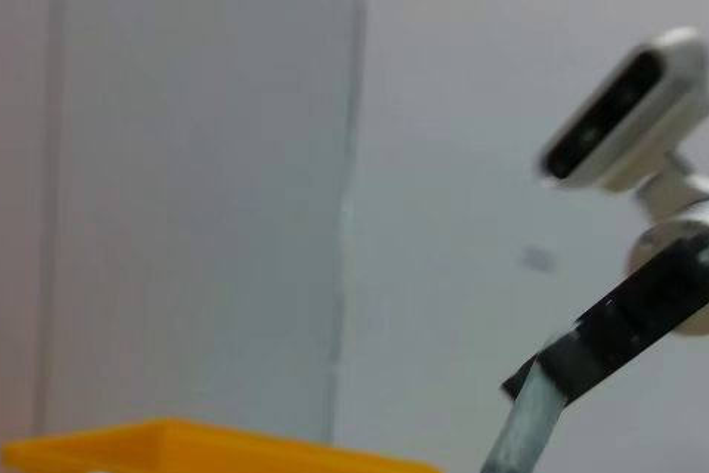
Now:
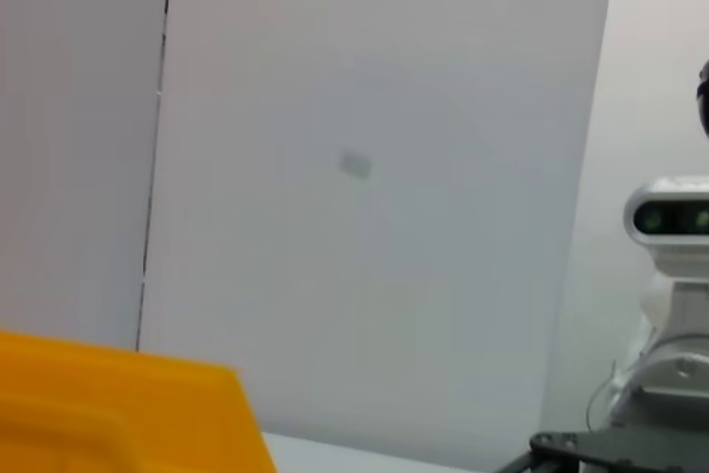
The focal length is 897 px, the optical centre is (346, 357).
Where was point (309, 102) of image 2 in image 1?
[497, 201]
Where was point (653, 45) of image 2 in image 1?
out of view
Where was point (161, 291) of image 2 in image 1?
[351, 386]
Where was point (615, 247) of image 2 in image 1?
out of view
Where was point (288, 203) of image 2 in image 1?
[476, 298]
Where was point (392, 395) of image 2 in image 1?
out of view
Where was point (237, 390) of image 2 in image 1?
out of view
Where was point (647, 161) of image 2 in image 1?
out of view
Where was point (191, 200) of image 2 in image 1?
[381, 297]
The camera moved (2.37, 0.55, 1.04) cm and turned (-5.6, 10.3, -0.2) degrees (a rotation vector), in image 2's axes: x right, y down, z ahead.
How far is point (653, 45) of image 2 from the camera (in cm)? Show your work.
In image 1: out of view, so can't triangulate
Depth by eye ≈ 227.7 cm
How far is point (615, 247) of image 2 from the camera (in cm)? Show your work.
In image 1: out of view, so can't triangulate
Depth by eye ≈ 239.0 cm
